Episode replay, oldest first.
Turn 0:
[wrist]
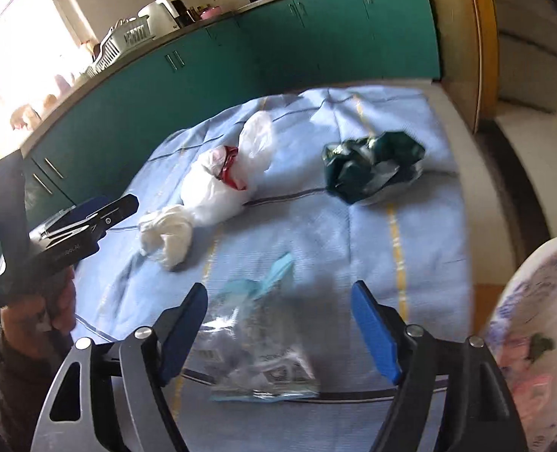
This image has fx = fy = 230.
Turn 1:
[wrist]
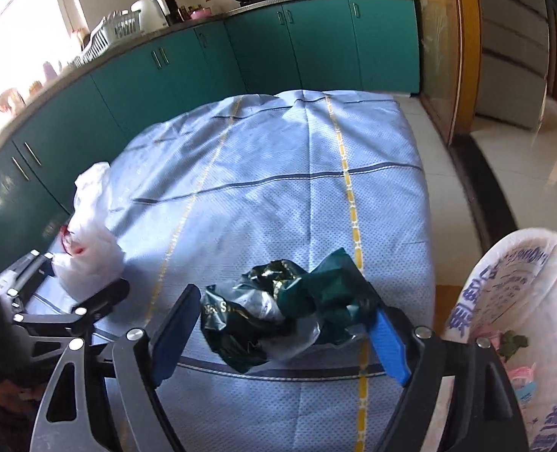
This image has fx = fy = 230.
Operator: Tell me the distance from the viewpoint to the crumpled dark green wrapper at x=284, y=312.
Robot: 10 cm.
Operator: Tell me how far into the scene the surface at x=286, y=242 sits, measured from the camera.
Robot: 17 cm.
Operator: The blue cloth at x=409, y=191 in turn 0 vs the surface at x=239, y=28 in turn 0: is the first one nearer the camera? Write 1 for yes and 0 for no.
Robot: 1
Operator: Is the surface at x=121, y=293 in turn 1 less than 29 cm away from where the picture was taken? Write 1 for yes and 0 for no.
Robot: 1
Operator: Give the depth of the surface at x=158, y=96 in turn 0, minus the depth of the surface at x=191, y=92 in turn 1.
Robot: -25 cm.
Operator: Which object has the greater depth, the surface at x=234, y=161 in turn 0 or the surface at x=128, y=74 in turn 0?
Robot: The surface at x=128, y=74 in turn 0.
